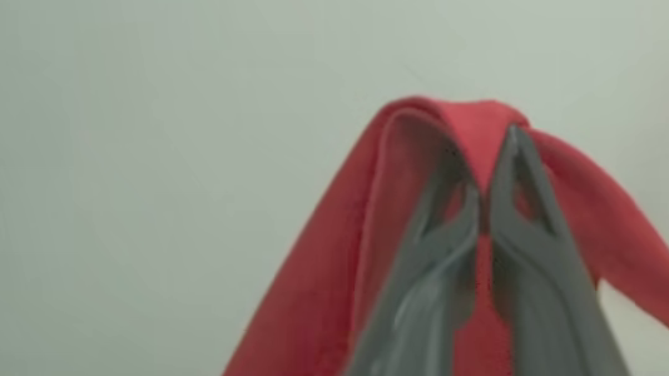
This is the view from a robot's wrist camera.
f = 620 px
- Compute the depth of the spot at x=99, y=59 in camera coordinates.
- Approx. 0.551 m.
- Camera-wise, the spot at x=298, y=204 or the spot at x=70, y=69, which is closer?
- The spot at x=70, y=69.
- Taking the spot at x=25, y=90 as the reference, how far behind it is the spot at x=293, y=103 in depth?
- Approx. 0.125 m.
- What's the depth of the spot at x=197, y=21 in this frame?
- Approx. 0.583 m.
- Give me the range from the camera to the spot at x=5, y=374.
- Approx. 0.587 m.
